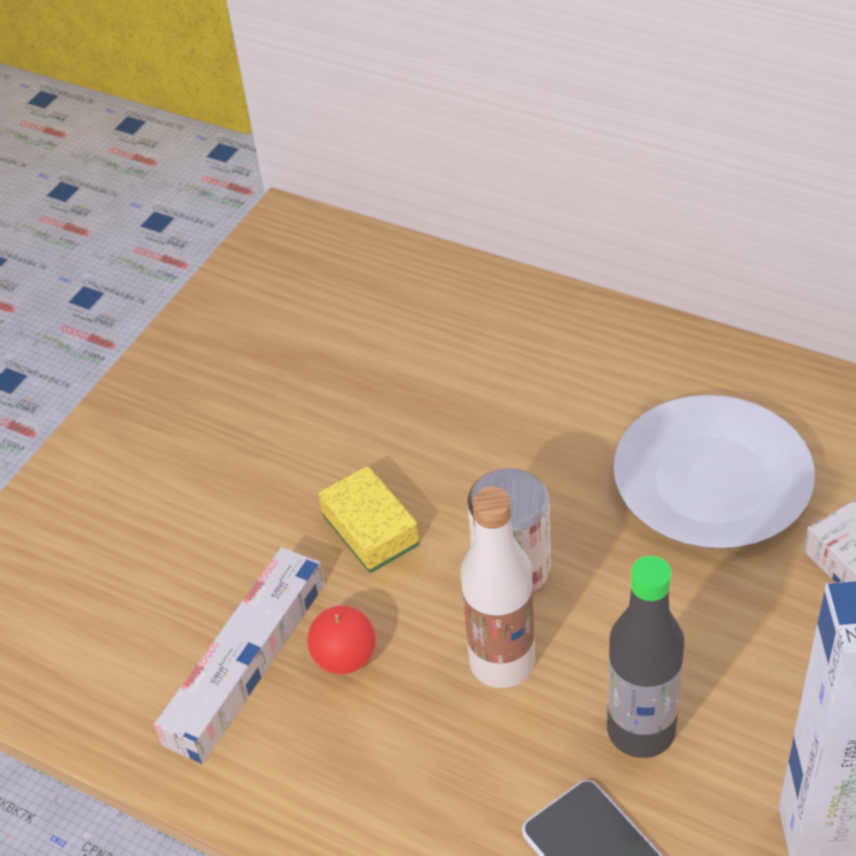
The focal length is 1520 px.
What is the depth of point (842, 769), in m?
1.10
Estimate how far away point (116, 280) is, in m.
2.85
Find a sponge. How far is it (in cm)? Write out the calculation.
Position in the image: (369, 519)
Edge pixels: (339, 481), (399, 556)
Size in the image = √((399 − 339)² + (556 − 481)²) = 96 px
True size ≈ 9.7 cm
Depth = focal length × true size ÷ size in the image = 1520 × 9.7 ÷ 96 = 153.6 cm
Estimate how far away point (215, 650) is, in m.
1.36
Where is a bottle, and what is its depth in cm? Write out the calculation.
Position in the image: (497, 596)
Edge pixels: (462, 589), (532, 584)
Size in the image = √((532 − 462)² + (589 − 584)²) = 70 px
True size ≈ 5.8 cm
Depth = focal length × true size ÷ size in the image = 1520 × 5.8 ÷ 70 = 125.9 cm
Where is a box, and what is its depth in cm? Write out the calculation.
Position in the image: (240, 656)
Edge pixels: (174, 750), (306, 557)
Size in the image = √((306 − 174)² + (750 − 557)²) = 234 px
True size ≈ 21.6 cm
Depth = focal length × true size ÷ size in the image = 1520 × 21.6 ÷ 234 = 140.3 cm
